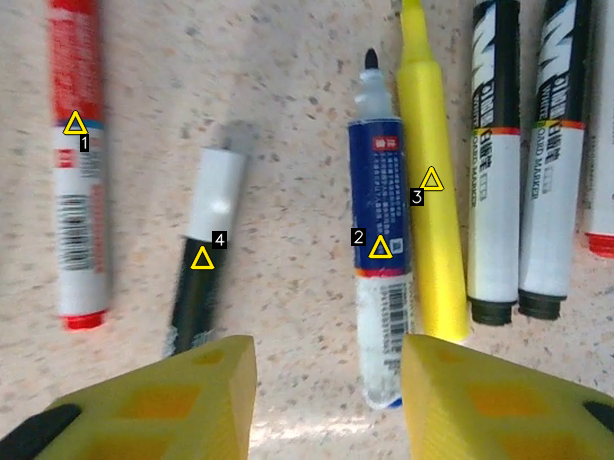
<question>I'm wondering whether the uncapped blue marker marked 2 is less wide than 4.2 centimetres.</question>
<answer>Yes.</answer>
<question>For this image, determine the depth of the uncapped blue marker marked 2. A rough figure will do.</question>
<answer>14 centimetres.</answer>
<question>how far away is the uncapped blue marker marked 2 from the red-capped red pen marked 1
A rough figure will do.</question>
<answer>11 centimetres.</answer>
